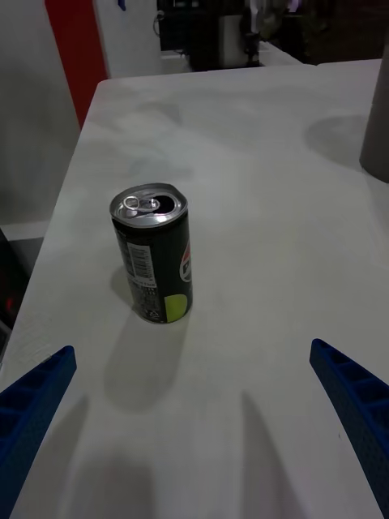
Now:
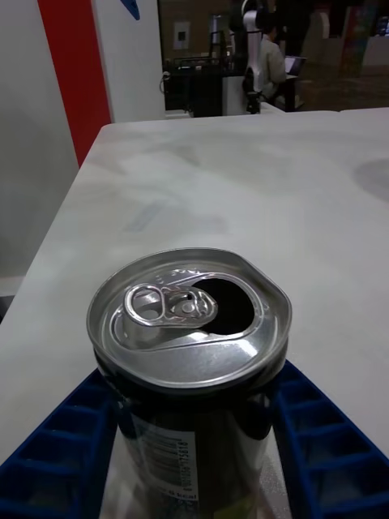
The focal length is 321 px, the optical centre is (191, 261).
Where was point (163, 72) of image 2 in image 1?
[157, 11]
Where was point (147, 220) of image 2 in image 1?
[137, 171]
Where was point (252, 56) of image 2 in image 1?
out of view
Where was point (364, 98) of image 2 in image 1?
[373, 34]
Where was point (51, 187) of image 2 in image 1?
[54, 139]
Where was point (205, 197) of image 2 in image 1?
[183, 152]
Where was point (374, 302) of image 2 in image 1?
[283, 225]
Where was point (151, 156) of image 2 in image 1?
[142, 115]
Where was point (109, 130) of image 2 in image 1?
[105, 87]
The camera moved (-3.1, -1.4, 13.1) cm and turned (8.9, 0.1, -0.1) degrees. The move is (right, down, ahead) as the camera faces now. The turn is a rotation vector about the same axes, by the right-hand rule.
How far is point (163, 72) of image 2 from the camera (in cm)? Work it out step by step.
Match in image 1: (157, 11)
Lens distortion: too large to triangulate
Depth ≈ 217.2 cm
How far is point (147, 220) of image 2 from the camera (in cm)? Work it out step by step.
Match in image 1: (137, 171)
Lens distortion: small
Without the rotation = (137, 171) rotated by (-8.9, -0.1, 0.1) degrees = (138, 223)
Parallax in x = 138 - 147 = -9 px, too small to triangulate
Depth ≈ 34.0 cm
